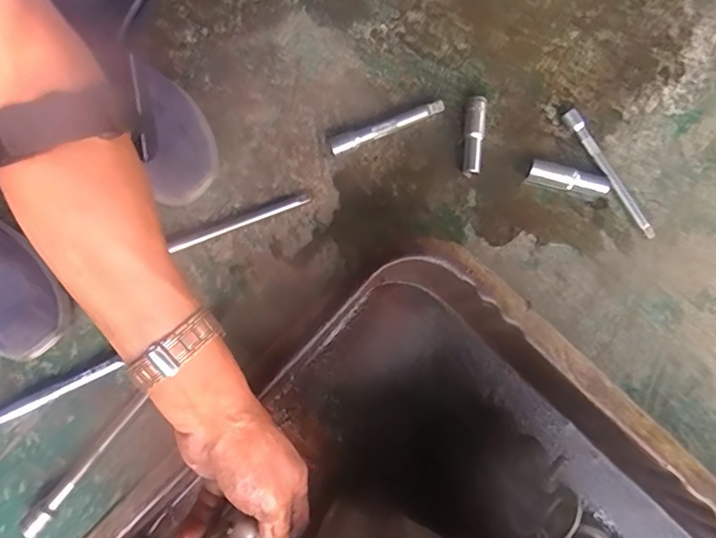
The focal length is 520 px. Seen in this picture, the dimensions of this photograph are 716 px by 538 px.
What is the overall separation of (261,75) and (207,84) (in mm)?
59

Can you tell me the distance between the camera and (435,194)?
530 mm

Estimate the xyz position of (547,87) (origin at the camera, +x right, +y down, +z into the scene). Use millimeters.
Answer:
(202, -194, 549)

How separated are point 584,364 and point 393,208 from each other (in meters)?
0.228

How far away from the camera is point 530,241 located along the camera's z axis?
0.529m

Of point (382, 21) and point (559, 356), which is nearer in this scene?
point (559, 356)

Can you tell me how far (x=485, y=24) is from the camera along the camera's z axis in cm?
56.1

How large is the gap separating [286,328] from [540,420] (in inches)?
10.22

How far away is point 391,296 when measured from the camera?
1.668 feet

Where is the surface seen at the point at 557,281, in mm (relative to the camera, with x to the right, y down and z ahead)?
(200, 12, 525)

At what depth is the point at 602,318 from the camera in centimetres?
52.4

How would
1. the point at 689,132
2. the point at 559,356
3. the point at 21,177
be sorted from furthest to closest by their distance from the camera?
the point at 689,132
the point at 559,356
the point at 21,177

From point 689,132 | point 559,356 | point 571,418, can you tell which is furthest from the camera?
point 689,132

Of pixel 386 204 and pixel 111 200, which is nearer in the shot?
pixel 111 200

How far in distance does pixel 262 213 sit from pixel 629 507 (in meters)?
0.442

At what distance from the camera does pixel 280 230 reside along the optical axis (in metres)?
0.525

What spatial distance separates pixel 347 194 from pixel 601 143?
270 millimetres

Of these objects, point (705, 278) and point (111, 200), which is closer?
point (111, 200)

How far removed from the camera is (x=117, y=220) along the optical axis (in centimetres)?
27.1

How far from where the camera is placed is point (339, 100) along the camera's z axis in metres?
0.544

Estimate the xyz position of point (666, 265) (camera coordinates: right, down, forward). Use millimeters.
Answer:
(311, -4, 532)

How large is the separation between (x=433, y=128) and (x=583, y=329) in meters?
0.253

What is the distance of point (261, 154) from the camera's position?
0.537 meters
